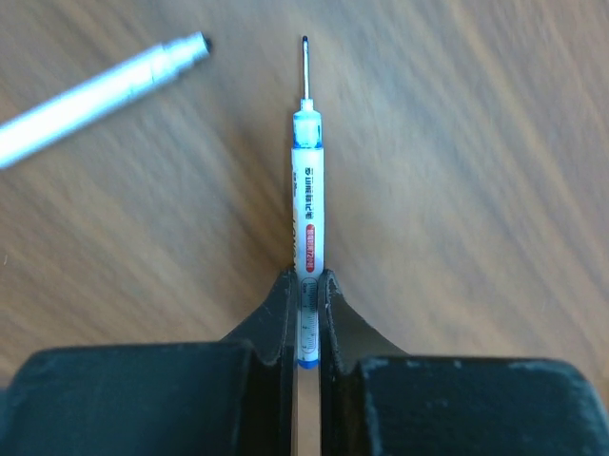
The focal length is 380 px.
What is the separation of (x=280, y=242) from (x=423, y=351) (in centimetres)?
9.2

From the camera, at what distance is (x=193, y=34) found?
0.388 ft

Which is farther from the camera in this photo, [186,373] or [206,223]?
[206,223]

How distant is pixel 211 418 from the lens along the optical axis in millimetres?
31

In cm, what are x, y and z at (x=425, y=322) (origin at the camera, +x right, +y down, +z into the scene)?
(5.3, 4.2, 17.6)

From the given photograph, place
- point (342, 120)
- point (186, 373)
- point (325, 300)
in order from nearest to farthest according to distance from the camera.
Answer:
1. point (186, 373)
2. point (325, 300)
3. point (342, 120)

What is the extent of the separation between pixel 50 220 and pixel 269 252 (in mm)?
82

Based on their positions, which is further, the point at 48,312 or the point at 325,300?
the point at 48,312

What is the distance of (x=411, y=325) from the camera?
0.576 ft

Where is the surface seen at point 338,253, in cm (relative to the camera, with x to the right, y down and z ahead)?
(1.1, 0.8, 15.5)

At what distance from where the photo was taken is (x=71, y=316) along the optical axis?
0.15 meters

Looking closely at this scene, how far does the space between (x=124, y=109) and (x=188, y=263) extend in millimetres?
61

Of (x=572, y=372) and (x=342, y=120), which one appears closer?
(x=572, y=372)

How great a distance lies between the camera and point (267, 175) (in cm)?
13.9

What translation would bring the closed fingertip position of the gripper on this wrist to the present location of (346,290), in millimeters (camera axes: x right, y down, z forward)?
(17, 7, 14)

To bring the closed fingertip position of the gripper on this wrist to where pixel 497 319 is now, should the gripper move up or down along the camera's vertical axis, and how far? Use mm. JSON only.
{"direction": "down", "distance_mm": 24}

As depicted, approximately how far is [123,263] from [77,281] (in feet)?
0.07

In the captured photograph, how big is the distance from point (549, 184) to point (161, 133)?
15.3 centimetres

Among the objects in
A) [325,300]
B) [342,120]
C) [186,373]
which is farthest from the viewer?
[342,120]

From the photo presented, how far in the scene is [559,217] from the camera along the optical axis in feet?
0.53

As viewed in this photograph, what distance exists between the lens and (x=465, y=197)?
0.498 ft

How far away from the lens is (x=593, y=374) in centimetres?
20.3

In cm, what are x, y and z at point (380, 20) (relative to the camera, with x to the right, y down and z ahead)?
(2.2, -7.1, 12.2)

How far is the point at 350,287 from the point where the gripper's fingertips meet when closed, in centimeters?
2.3

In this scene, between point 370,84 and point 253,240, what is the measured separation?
7.3cm

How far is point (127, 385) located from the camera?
3.2 centimetres

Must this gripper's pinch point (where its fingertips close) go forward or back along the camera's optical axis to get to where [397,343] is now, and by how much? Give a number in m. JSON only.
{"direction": "forward", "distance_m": 0.029}
